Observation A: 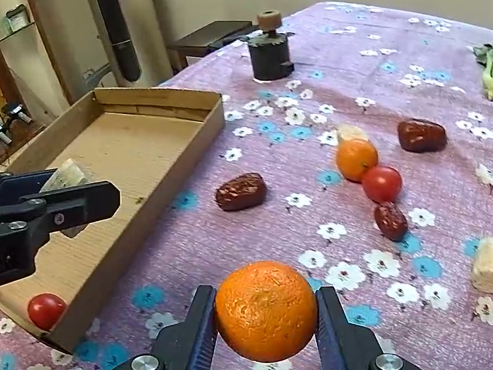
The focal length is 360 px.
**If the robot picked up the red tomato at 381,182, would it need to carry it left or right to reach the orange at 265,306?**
Left.

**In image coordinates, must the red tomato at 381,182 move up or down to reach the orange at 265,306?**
Down.

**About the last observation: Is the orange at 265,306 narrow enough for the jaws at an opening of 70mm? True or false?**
True.

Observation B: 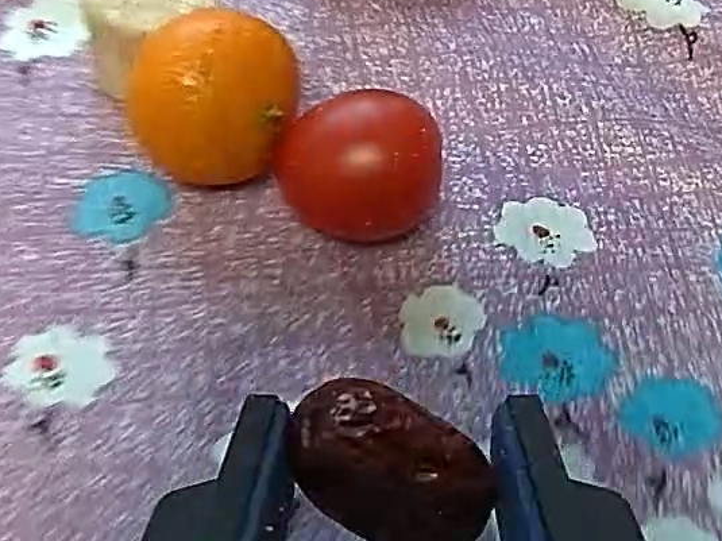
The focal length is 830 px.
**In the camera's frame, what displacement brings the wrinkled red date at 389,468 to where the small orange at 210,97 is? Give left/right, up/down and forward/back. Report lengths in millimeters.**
34mm to the left; 56mm up; 47mm forward.

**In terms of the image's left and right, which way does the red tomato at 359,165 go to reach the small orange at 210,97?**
Left.

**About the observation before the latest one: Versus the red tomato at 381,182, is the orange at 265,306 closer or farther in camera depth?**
Closer.

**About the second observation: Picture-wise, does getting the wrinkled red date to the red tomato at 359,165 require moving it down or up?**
Up.

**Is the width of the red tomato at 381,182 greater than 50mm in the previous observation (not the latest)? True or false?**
False.

